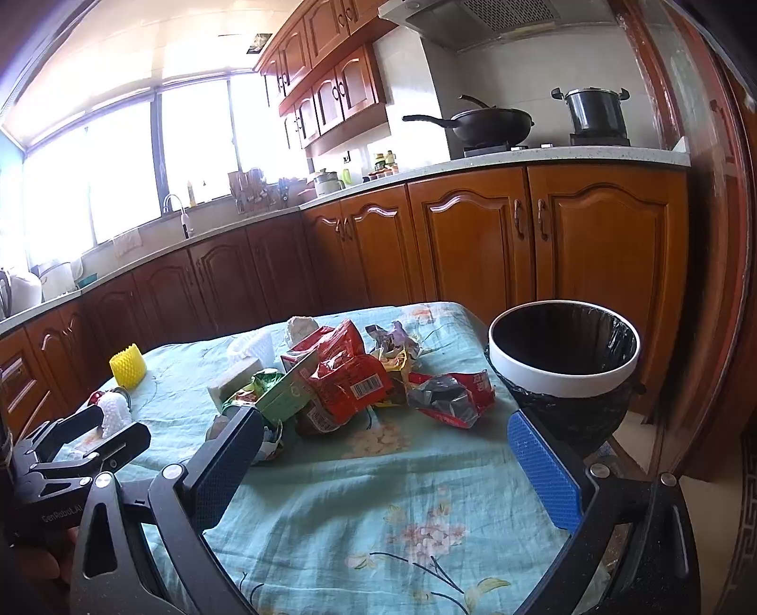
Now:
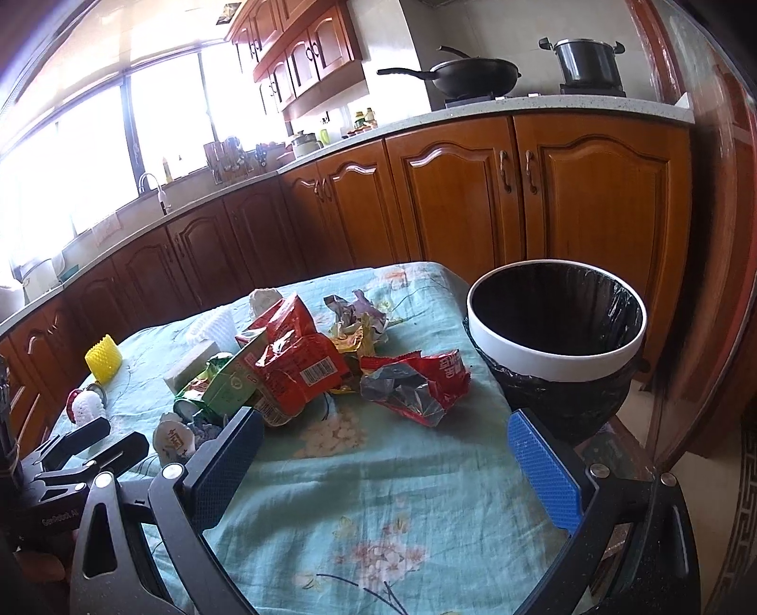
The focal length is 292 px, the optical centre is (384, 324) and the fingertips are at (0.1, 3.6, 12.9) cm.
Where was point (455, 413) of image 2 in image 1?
[483, 422]
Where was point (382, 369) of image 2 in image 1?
[428, 382]
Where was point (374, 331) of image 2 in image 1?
[410, 357]
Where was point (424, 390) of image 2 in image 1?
[458, 402]
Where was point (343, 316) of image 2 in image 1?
[382, 343]
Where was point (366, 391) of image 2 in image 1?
[411, 401]
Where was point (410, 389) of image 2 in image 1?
[445, 402]
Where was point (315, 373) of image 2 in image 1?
[364, 387]
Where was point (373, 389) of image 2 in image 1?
[417, 400]
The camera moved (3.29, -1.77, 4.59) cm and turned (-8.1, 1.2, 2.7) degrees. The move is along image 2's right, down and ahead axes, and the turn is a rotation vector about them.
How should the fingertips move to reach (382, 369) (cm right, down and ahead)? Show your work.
Same point in image 1: (428, 382)
Lens distortion: small
With the camera's turn undone = (428, 382) rotated by (8.1, -1.2, -2.7) degrees = (423, 338)
Disparity in x = 423 - 382 = 41 px
Pixels from centre = 423 - 384 = 39 px
Depth = (focal length · move right - pixels from centre · move ahead) / disparity = (292 · 3.29 - 39 · 4.59) / 41 = (960.68 - 179.01) / 41 = 781.67 / 41 = 19.1 cm
Right of the camera = (x - centre x) · depth / focal length = (382 - 384) · 19.1 / 292 = -0.1 cm
Down from the camera = (y - centre y) · depth / focal length = (369 - 324) · 19.1 / 292 = 2.9 cm
From the fingertips = (right, down, depth) - fingertips = (-0.1, 2.9, 19.1) - (0.1, 3.6, 12.9) = (-0.2, -0.7, 6.2) cm
Between the fingers? no
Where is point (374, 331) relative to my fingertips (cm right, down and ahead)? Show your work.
Same point in image 1: (410, 357)
Lens distortion: small
With the camera's turn undone = (410, 357) rotated by (8.1, -1.2, -2.7) degrees = (404, 314)
Disparity in x = 404 - 374 = 30 px
Pixels from centre = 404 - 384 = 20 px
Depth = (focal length · move right - pixels from centre · move ahead) / disparity = (292 · 3.29 - 20 · 4.59) / 30 = (960.68 - 91.8) / 30 = 868.88 / 30 = 29.0 cm
Right of the camera = (x - centre x) · depth / focal length = (374 - 384) · 29.0 / 292 = -1.0 cm
Down from the camera = (y - centre y) · depth / focal length = (331 - 324) · 29.0 / 292 = 0.7 cm
From the fingertips = (right, down, depth) - fingertips = (-1.0, 0.7, 29.0) - (0.1, 3.6, 12.9) = (-1.1, -2.9, 16.1) cm
Between the fingers? no
